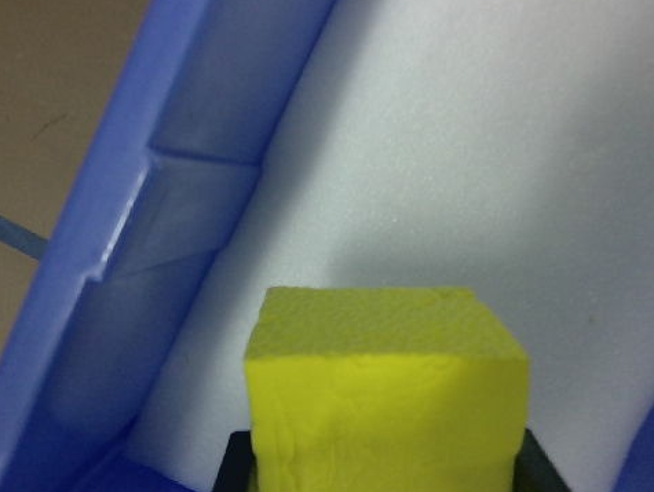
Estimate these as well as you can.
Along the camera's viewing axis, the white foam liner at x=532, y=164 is 8.9 in out.
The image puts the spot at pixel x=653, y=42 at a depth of 8.6 in.
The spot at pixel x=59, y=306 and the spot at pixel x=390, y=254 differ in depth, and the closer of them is the spot at pixel x=59, y=306.
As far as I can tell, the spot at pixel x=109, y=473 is 9.2 in from the camera.
